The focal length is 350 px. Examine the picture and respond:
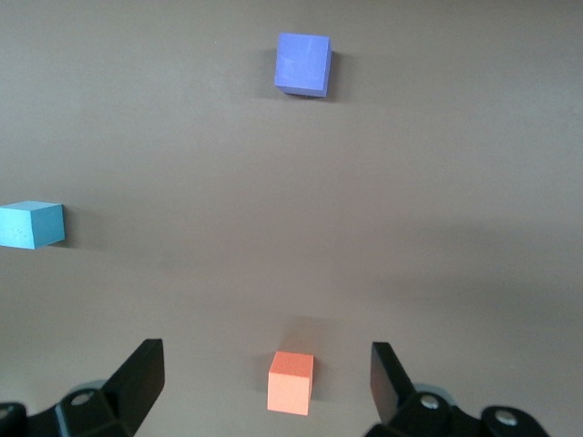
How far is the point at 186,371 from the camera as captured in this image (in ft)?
1.96

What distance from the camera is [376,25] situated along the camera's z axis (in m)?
0.45

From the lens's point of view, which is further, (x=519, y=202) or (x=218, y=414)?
(x=218, y=414)

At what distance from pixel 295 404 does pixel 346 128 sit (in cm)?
40.0

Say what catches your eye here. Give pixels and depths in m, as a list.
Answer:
- purple block [302, 64]: 0.417 m
- orange block [291, 382]: 0.504 m

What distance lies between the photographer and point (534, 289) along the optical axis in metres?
0.49

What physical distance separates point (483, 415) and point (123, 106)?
22.31 inches

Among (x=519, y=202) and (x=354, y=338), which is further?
(x=354, y=338)

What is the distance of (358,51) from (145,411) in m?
0.46

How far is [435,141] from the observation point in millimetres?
468

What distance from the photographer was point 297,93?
0.47m

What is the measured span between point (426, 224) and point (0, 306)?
73.8 centimetres

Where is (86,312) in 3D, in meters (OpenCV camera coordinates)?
(-0.356, 0.160, 0.602)

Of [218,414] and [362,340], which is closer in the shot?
[362,340]

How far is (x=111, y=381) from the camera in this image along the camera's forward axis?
11.7 centimetres

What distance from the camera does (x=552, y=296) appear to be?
1.595 feet

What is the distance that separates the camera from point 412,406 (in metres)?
0.10

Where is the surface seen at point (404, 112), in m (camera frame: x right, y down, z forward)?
(0.146, -0.143, 0.466)
